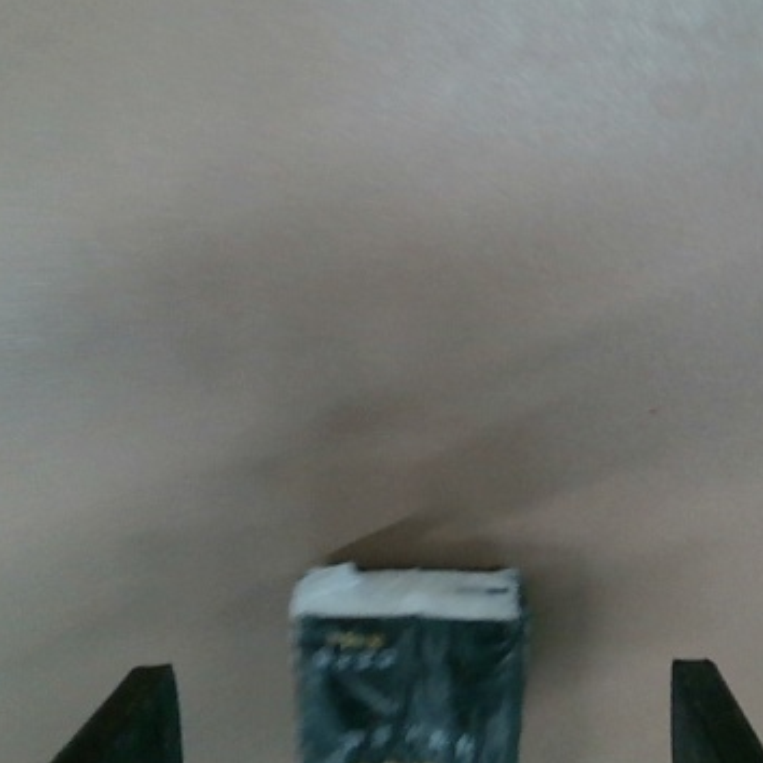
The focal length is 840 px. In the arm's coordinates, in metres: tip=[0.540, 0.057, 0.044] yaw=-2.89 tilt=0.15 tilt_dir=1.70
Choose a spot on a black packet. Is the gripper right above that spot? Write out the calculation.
Black packet: pixel (406, 656)
Spot straight below the gripper: (435, 601)
Gap right in the image ~ -0.007 m
Gap up in the image ~ -0.012 m
Image right, in the arm's axes = (cos(yaw), sin(yaw)) = (cos(-2.89), sin(-2.89)) = (-0.969, -0.249)
Image up, in the arm's axes = (-sin(yaw), cos(yaw)) = (0.249, -0.969)
Move = gap right * image right + gap up * image up = -0.007 * (-0.969, -0.249) + (-0.012) * (0.249, -0.969) = (0.004, 0.013) m
Target = tip + move = (0.540, 0.057) + (0.004, 0.013) = (0.544, 0.070) m
Length of the move = sqrt(0.004**2 + 0.013**2) = 0.014 m
Lined up (within 0.02 m)? 0.014 < 0.02, so yes
